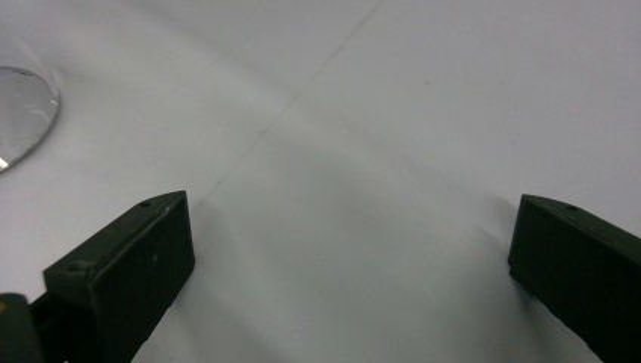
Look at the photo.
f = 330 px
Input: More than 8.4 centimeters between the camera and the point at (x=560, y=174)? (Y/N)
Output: Y
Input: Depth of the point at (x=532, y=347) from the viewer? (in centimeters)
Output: 9 centimeters
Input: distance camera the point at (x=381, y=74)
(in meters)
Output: 0.13 meters
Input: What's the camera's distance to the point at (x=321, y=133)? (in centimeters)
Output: 12 centimeters
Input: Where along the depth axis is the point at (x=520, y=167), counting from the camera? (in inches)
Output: 5 inches
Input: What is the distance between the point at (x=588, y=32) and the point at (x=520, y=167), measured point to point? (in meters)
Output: 0.08 meters
